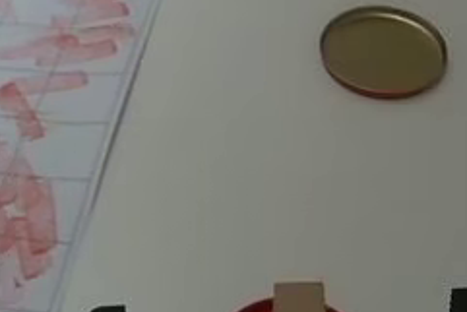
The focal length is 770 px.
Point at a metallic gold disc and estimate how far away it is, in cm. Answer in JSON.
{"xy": [380, 51], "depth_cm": 38.7}
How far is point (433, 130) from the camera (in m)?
0.357
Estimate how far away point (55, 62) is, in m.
0.383
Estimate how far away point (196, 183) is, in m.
0.337
